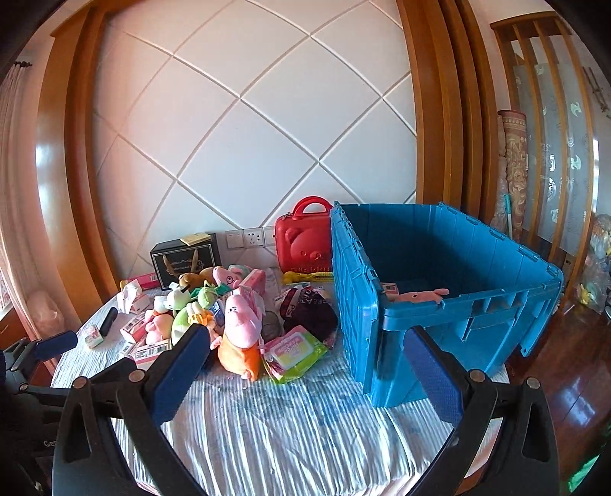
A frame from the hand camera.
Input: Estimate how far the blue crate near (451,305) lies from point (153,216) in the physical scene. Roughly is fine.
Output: ~107 centimetres.
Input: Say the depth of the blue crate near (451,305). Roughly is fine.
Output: ~23 centimetres.
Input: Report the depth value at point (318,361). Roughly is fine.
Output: ~52 centimetres.
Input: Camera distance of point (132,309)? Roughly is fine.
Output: ~68 centimetres.
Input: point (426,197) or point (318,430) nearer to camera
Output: Point (318,430).
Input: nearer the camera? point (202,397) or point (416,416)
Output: Point (416,416).
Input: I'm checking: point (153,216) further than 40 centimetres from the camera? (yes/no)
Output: Yes.
